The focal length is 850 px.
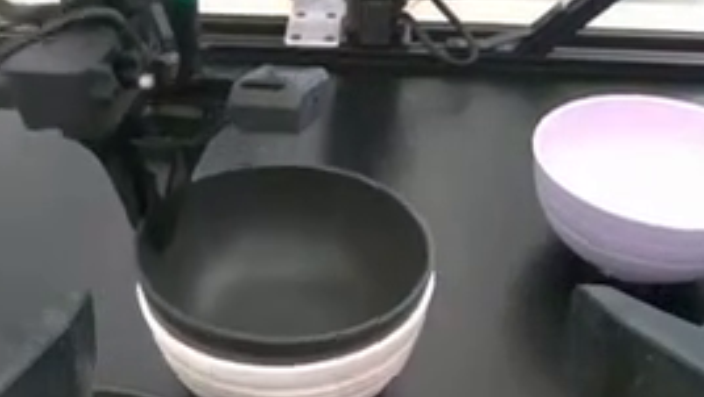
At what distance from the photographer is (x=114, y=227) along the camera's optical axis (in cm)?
57.6

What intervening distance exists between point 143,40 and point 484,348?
264 mm

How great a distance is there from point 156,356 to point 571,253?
11.00 inches

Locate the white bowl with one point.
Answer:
(292,393)

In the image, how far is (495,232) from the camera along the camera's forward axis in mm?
595

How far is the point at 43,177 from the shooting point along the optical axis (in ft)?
2.044

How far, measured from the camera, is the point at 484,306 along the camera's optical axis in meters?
0.532

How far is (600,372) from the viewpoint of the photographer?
10.3 cm

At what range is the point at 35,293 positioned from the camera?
52.0 cm

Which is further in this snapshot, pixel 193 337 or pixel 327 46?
pixel 327 46

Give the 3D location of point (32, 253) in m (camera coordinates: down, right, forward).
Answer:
(0.037, -0.214, 0.551)

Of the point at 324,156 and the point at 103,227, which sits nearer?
the point at 103,227

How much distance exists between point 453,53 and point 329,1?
5.38 inches

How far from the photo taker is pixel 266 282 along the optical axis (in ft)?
1.599

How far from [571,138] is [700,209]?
0.308ft

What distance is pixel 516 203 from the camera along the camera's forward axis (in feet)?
2.044

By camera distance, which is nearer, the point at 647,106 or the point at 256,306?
the point at 256,306

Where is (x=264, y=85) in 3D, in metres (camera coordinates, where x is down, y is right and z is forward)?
(-0.053, -0.042, 0.396)
